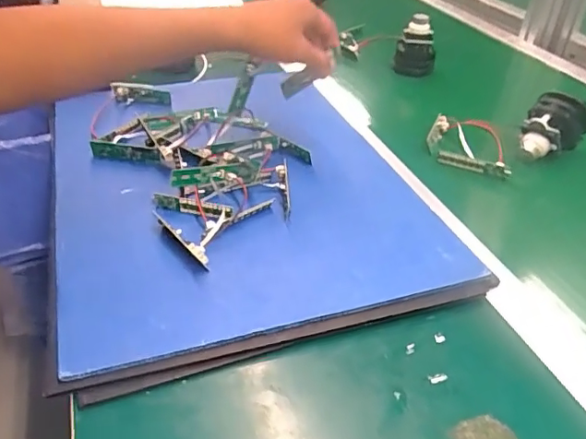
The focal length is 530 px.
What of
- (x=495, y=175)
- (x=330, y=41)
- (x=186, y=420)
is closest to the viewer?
(x=186, y=420)

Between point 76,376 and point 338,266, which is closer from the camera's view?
point 76,376

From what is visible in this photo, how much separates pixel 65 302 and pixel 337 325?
0.724 ft

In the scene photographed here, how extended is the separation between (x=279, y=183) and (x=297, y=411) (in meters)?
0.251

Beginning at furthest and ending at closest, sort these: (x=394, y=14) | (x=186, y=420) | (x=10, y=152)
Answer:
(x=394, y=14) → (x=10, y=152) → (x=186, y=420)

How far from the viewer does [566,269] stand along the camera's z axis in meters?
0.684

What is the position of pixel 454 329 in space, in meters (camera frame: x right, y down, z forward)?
(0.131, 0.090, 0.436)

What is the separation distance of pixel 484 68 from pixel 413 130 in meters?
0.183

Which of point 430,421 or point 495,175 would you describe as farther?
point 495,175

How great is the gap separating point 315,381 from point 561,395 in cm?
17.8

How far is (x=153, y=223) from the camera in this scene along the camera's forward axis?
504 millimetres

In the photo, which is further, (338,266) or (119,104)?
(119,104)

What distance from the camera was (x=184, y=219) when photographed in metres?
0.517

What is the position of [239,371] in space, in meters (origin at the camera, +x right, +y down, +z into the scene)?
(-0.041, 0.115, 0.397)

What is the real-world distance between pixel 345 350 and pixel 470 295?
0.409ft

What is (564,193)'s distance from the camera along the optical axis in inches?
25.99

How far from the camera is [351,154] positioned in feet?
1.960

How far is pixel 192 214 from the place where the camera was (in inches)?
20.38

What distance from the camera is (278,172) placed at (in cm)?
55.2

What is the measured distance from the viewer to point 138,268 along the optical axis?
0.457m

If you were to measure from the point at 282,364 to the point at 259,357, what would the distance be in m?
0.019

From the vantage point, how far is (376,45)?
861 mm

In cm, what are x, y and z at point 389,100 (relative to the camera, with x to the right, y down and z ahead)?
(16.3, -20.2, 90.0)
